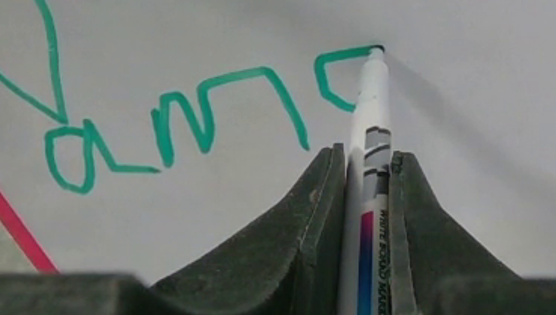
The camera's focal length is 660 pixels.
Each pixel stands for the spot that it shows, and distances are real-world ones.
> From point (x=35, y=110), how far is point (x=460, y=124)?
12.9 centimetres
> From point (x=359, y=276), how far is point (x=168, y=240)?
13.7 centimetres
> From point (x=241, y=281), how far is point (x=196, y=291)?
0.7 centimetres
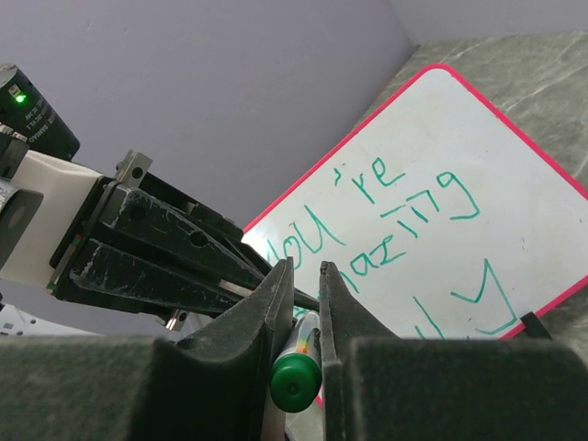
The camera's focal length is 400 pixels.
> From point (x=366, y=234), how far is point (x=75, y=326)?
60.4 centimetres
> From point (x=483, y=277), how far is point (x=585, y=411)?
39.6 centimetres
> From point (x=115, y=163), how far is point (x=357, y=66)?
51.9 centimetres
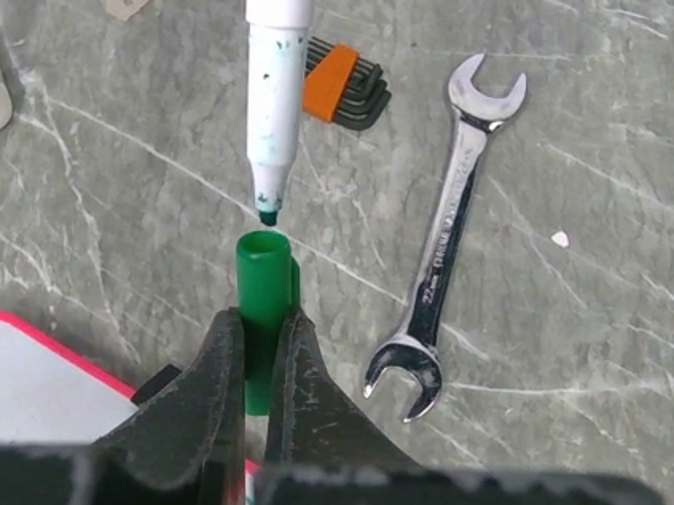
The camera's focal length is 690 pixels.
> From point (x=273, y=308), how far is point (x=547, y=244)?
29.6 centimetres
> From point (x=603, y=160), how far is point (x=461, y=402)?
16.5 centimetres
> From point (x=518, y=418), how far is point (x=528, y=64)?
21.4 centimetres
